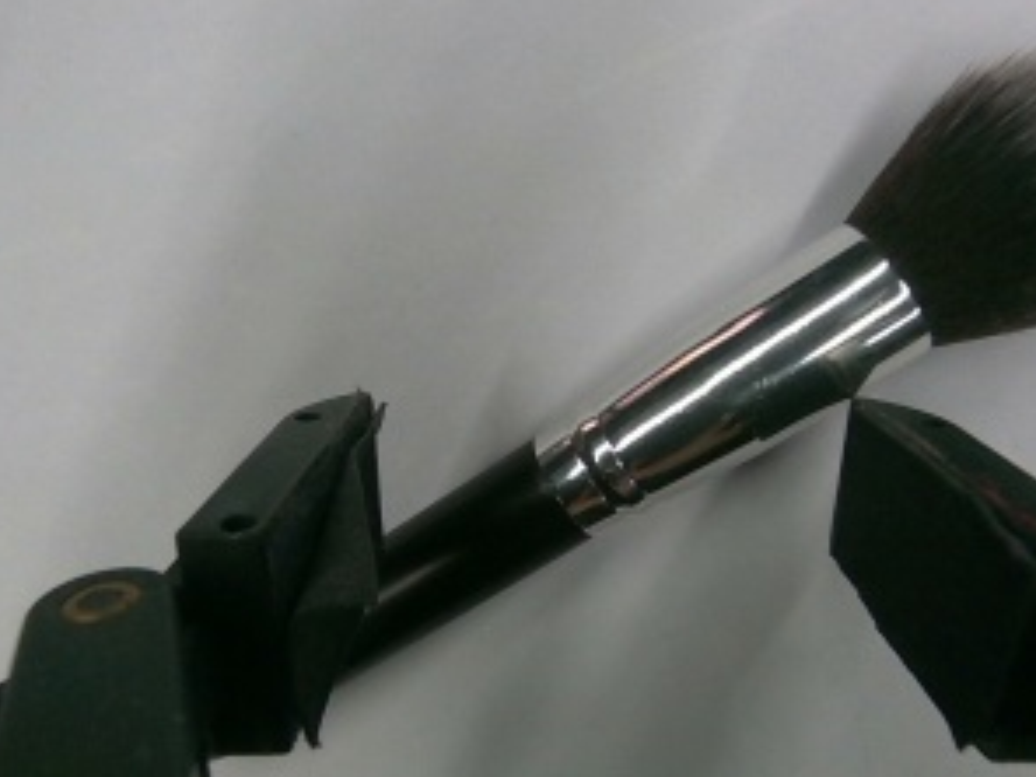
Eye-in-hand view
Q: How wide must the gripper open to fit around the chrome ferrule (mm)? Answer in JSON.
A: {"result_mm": 16}
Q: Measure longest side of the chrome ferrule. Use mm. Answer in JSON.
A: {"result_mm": 52}
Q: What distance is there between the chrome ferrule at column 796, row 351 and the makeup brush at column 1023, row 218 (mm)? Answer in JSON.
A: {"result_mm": 32}
